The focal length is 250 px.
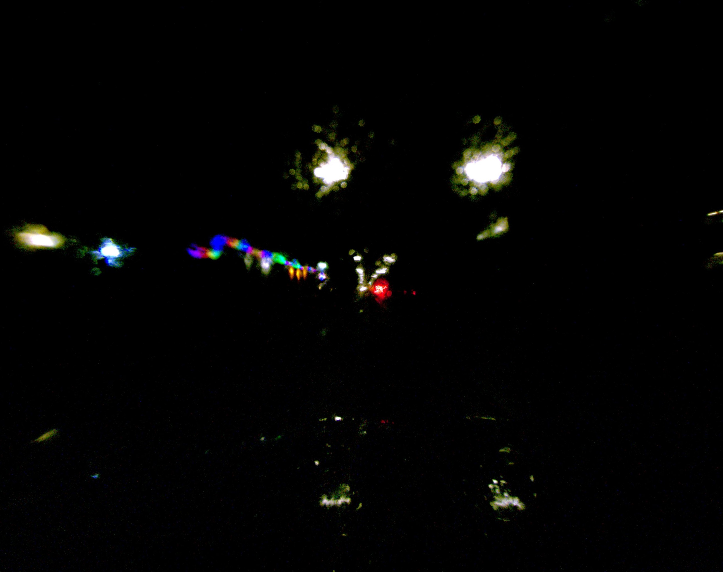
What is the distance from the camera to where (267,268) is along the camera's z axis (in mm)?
27212

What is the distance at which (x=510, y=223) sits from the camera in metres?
39.6

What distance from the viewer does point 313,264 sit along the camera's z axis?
48972mm

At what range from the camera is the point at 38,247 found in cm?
882

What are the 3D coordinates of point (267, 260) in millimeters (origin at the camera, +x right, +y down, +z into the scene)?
(-10208, -3011, 27258)

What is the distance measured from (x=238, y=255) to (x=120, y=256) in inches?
605

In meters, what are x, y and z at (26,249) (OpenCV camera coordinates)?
(-11.64, -1.36, 8.78)

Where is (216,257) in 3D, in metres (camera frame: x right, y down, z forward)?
(-10.59, -2.29, 18.32)

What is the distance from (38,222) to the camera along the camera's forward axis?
9.14 meters

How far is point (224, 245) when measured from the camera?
742 inches

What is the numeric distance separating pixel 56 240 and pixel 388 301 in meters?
24.3

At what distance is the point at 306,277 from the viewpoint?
4436 cm

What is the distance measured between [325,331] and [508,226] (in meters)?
40.3

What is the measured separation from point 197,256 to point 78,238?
6368 mm

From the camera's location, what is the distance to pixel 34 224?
902 cm

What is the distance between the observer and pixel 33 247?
28.8 feet
